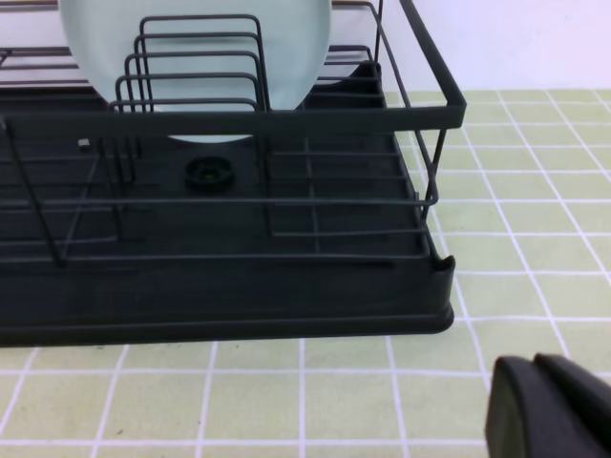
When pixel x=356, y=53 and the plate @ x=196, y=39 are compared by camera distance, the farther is pixel x=356, y=53.
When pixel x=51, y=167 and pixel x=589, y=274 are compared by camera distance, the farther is pixel x=51, y=167.
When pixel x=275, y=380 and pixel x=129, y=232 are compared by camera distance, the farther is pixel x=129, y=232.
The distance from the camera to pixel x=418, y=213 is 14.5 in.
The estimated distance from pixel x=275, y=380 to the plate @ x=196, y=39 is 10.2 in.
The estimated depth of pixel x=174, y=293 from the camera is 12.9 in.
